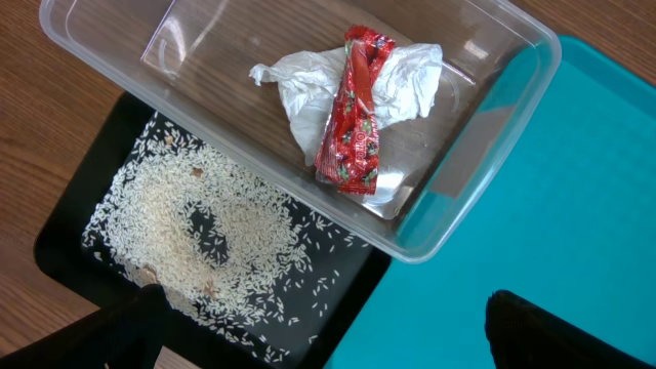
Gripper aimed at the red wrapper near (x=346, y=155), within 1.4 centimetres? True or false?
False.

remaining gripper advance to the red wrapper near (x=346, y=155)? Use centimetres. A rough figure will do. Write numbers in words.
Eighteen centimetres.

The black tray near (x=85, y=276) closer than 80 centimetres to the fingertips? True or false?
True.

